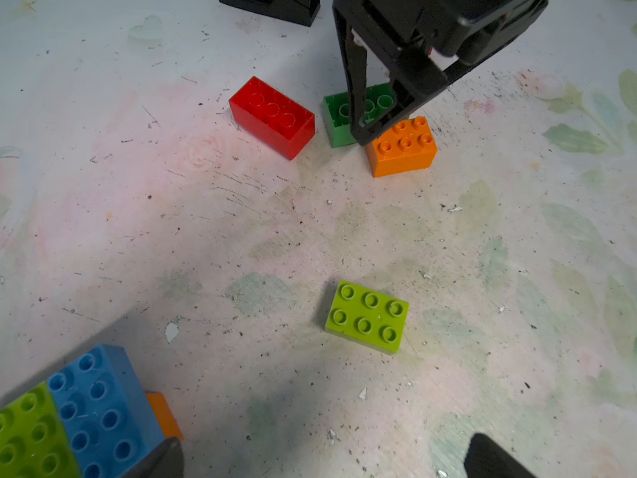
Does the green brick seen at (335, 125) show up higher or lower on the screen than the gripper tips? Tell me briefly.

In the frame, the green brick seen at (335, 125) appears higher than the gripper tips.

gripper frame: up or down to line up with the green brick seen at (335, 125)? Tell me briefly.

The gripper should go up.

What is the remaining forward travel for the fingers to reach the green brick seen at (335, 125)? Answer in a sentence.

To be level with the green brick seen at (335, 125), the gripper must still advance 0.186 metres.

